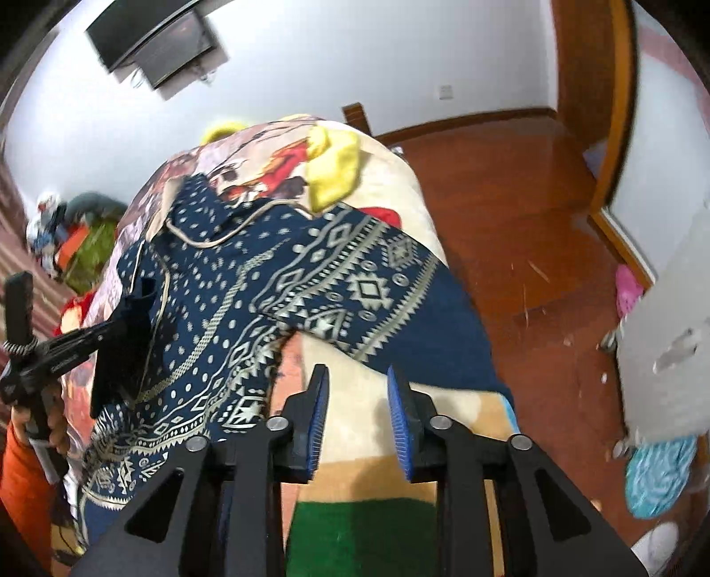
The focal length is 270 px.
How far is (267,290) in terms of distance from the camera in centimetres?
21.9

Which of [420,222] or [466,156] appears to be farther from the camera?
[466,156]

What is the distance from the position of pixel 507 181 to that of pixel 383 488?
128.5 centimetres

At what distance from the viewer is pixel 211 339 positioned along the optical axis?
23.5cm

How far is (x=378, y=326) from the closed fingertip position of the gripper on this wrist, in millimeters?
73

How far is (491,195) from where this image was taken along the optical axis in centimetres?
100.2

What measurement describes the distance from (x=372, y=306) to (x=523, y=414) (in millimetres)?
638

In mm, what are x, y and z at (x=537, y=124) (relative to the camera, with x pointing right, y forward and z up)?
(1177, 1223, 1152)

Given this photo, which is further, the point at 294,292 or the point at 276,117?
the point at 276,117

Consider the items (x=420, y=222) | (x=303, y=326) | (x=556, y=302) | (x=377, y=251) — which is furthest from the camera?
(x=556, y=302)

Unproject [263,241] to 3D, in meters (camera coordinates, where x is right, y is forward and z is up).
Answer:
(-0.096, 0.263, 0.059)

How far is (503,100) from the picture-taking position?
1218 millimetres

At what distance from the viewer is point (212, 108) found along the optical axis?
1.029 m

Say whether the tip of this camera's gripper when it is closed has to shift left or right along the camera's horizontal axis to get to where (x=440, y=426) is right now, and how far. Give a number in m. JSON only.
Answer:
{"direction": "right", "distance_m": 0.024}

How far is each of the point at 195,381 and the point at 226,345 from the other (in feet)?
0.177

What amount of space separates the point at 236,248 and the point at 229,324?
0.311ft

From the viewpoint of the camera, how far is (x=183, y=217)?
0.337 metres

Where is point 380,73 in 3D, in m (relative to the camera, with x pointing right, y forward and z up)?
(0.117, 1.074, 1.198)

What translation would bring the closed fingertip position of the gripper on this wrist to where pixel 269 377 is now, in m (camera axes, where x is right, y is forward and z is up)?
(-0.066, 0.057, -0.021)

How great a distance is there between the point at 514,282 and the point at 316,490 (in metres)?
0.852

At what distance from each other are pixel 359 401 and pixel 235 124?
5.119ft

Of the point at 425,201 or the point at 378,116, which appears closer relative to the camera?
the point at 425,201

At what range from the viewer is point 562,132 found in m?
1.120

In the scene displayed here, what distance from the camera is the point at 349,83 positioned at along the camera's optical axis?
110.4 centimetres

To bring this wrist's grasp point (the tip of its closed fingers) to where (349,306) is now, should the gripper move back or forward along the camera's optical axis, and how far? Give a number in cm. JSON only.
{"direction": "forward", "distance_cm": 7.6}

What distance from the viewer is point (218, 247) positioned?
302 millimetres

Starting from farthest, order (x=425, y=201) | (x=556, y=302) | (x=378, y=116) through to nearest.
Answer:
1. (x=378, y=116)
2. (x=425, y=201)
3. (x=556, y=302)
